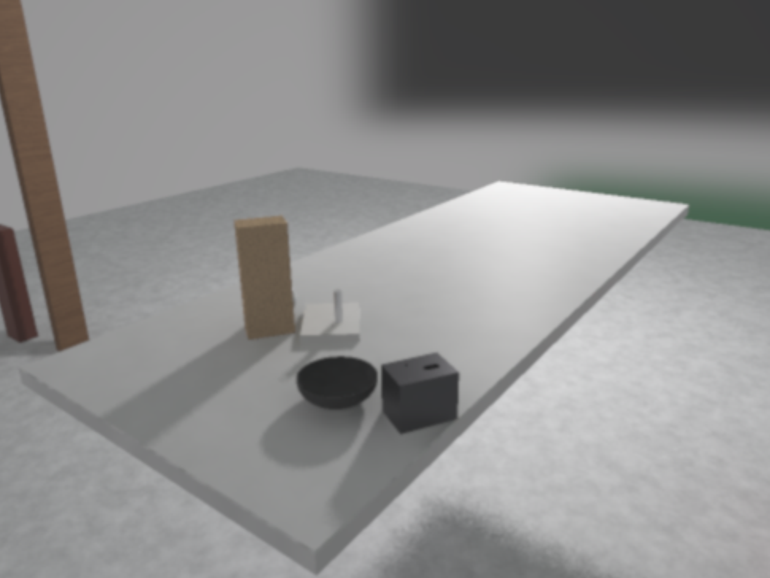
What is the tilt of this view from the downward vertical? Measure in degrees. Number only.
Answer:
68
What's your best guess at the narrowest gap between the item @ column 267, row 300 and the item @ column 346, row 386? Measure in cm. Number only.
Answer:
16.5
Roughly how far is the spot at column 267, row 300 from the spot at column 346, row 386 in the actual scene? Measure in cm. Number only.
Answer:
22.2
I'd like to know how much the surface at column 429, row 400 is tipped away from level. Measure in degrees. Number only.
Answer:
90
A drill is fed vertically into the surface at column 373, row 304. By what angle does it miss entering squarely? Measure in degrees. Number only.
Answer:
0
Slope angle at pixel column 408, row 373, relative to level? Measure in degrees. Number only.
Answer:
0
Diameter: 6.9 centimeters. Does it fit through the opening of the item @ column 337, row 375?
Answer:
yes
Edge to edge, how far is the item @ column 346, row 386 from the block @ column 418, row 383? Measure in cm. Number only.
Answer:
1.1
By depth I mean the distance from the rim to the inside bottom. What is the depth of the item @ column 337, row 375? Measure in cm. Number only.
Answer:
3.1
